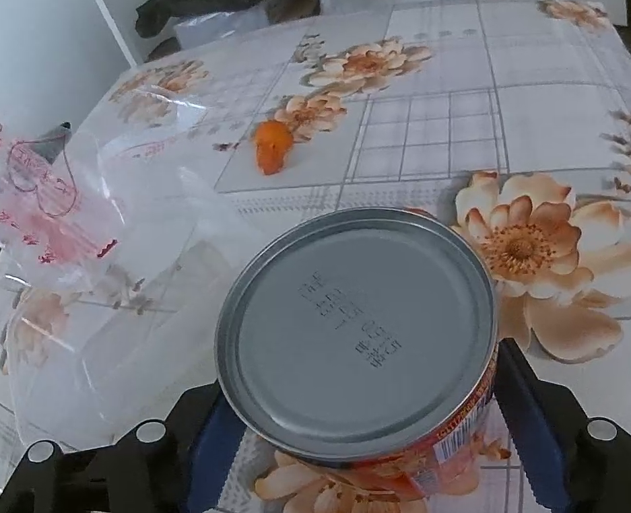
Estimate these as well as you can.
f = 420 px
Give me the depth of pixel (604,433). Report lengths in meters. Close to 0.061 m.
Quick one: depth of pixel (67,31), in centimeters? Its depth is about 124.5 cm.
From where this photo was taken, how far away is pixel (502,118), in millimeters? About 246 mm.
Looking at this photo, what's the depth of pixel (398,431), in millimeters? About 73 mm from the camera.
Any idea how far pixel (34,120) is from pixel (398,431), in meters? 1.685 m or so.
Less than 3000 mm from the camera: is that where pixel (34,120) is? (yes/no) Yes.
